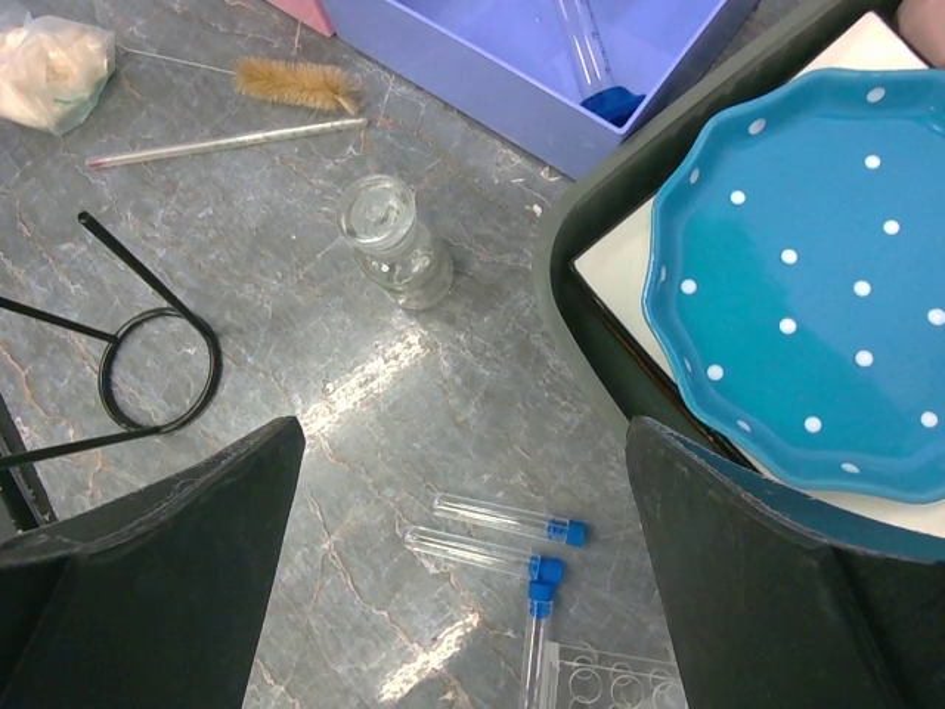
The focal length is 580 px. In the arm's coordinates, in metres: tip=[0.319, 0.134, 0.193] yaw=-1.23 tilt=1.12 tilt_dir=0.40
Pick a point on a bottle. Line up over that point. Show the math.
Bottle: at (402, 257)
Going straight down, the gripper lands at: (503, 473)
Error right in the image ≈ -0.044 m
Error up in the image ≈ 0.101 m
Image right, in the arm's axes = (cos(yaw), sin(yaw)) = (cos(-1.23), sin(-1.23)) = (0.334, -0.942)
Image up, in the arm's axes = (-sin(yaw), cos(yaw)) = (0.942, 0.334)
Move = error right × image right + error up × image up = -0.044 × (0.334, -0.942) + 0.101 × (0.942, 0.334) = (0.080, 0.075) m
Target = tip + move = (0.319, 0.134) + (0.080, 0.075) = (0.399, 0.209) m
Distance to move = √(0.080² + 0.075²) = 0.110 m
Lined up before moving (within 0.02 m)? 0.110 ≥ 0.02, so no
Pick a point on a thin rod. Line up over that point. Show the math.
Thin rod: at (107, 336)
Going straight down, the gripper lands at: (503, 473)
Error right in the image ≈ -0.249 m
Error up in the image ≈ 0.087 m
Image right, in the arm's axes = (cos(yaw), sin(yaw)) = (cos(-1.23), sin(-1.23)) = (0.334, -0.942)
Image up, in the arm's axes = (-sin(yaw), cos(yaw)) = (0.942, 0.334)
Move = error right × image right + error up × image up = -0.249 × (0.334, -0.942) + 0.087 × (0.942, 0.334) = (-0.001, 0.264) m
Target = tip + move = (0.319, 0.134) + (-0.001, 0.264) = (0.318, 0.398) m
Distance to move = √((-0.001)² + 0.264²) = 0.264 m
Lined up before moving (within 0.02 m)? 0.264 ≥ 0.02, so no
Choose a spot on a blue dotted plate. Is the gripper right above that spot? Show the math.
Blue dotted plate: at (795, 291)
Going straight down, the gripper lands at: (503, 473)
Error right in the image ≈ 0.143 m
Error up in the image ≈ 0.079 m
Image right, in the arm's axes = (cos(yaw), sin(yaw)) = (cos(-1.23), sin(-1.23)) = (0.334, -0.942)
Image up, in the arm's axes = (-sin(yaw), cos(yaw)) = (0.942, 0.334)
Move = error right × image right + error up × image up = 0.143 × (0.334, -0.942) + 0.079 × (0.942, 0.334) = (0.122, -0.108) m
Target = tip + move = (0.319, 0.134) + (0.122, -0.108) = (0.441, 0.026) m
Distance to move = √(0.122² + (-0.108)²) = 0.163 m
Lined up (within 0.02 m)? 0.163 ≥ 0.02, so no
